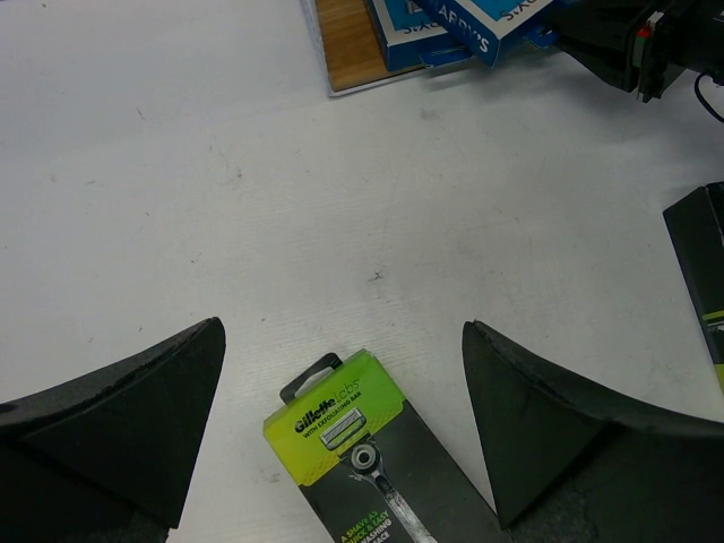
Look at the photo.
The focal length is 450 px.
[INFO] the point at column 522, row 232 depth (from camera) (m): 0.401
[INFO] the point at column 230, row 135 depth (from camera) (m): 0.446
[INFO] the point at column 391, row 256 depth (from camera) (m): 0.402
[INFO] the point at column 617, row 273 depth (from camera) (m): 0.385
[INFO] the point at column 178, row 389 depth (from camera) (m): 0.112
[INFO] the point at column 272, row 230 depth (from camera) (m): 0.416
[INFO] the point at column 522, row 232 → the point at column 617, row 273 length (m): 0.088
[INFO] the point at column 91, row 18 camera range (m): 0.499
